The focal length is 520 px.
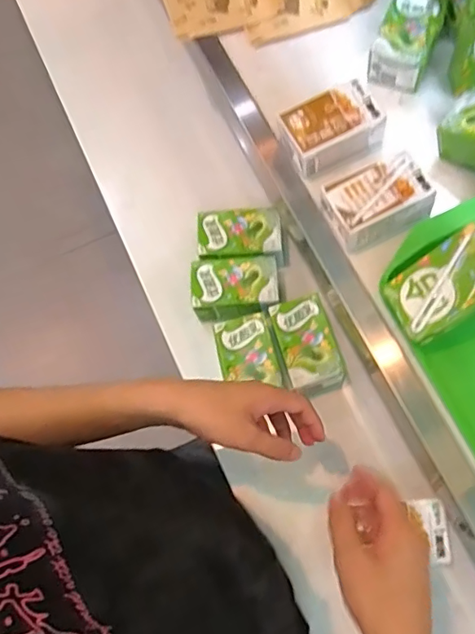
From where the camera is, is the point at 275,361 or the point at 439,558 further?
the point at 275,361

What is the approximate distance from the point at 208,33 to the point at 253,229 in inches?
10.25

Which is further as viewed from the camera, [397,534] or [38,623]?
[397,534]

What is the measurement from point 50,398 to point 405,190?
39.8 cm

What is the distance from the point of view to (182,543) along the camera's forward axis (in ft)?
1.091

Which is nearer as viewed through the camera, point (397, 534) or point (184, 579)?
point (184, 579)

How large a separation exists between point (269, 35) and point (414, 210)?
0.326 meters

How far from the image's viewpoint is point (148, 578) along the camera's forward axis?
29.4 cm

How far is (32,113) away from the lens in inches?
76.43

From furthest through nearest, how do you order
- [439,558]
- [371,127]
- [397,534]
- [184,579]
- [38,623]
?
[371,127]
[439,558]
[397,534]
[184,579]
[38,623]

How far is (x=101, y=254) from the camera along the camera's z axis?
1735 millimetres

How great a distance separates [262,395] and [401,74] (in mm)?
441

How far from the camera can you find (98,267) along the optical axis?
5.705 ft

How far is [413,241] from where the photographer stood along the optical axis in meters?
0.536

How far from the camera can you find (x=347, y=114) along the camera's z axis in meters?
0.582

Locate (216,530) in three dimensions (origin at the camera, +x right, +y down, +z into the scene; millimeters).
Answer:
(-13, 156, 372)

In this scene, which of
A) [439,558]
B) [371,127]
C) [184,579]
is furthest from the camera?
[371,127]

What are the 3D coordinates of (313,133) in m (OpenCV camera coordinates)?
(0.087, -0.199, 0.581)

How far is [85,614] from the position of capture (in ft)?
0.837

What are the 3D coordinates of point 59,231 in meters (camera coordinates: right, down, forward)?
(-0.537, -0.258, 1.750)

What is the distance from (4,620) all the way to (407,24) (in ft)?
2.246

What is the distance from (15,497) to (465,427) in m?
0.422

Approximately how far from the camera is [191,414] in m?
0.427
